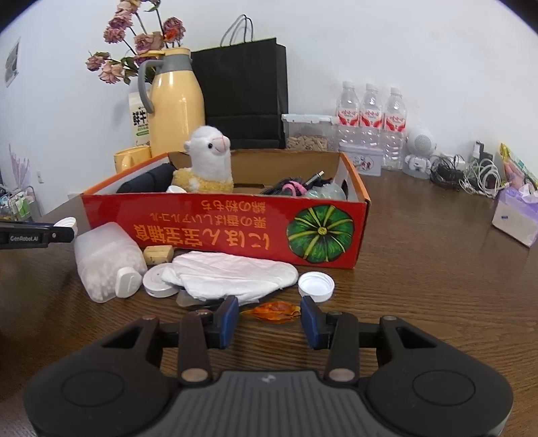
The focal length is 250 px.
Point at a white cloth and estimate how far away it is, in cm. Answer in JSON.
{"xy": [208, 275], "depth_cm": 19.2}
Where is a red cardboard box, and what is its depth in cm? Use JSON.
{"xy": [247, 223], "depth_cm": 22.3}
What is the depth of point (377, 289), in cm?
20.8
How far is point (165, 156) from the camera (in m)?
0.42
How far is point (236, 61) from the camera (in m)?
0.49
